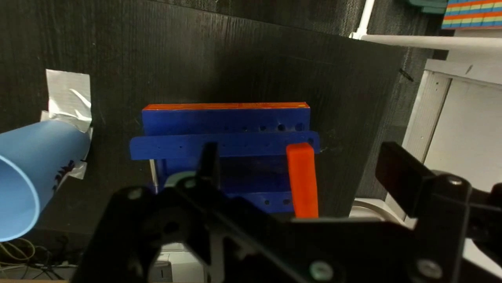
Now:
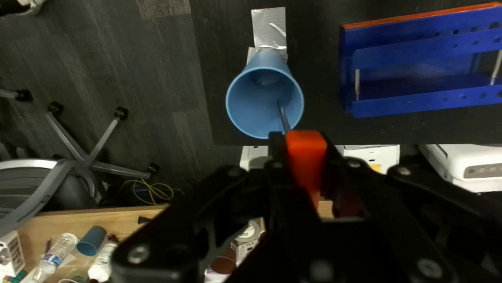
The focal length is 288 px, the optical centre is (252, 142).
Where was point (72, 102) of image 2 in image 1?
out of view
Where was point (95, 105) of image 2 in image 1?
out of view
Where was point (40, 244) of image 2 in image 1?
out of view
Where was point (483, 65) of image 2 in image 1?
hidden
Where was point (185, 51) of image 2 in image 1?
hidden
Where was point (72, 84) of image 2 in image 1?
out of view
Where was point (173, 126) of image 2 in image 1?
hidden
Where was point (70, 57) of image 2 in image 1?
out of view
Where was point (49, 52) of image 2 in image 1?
out of view
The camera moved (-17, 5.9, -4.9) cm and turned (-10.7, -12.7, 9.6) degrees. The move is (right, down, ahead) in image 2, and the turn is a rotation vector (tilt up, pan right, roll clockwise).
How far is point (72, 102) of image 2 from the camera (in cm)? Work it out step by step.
In image 1: out of view, so can't triangulate
Depth by eye ≈ 170.2 cm
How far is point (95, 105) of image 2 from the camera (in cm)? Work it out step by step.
In image 1: out of view, so can't triangulate
Depth by eye ≈ 169.3 cm
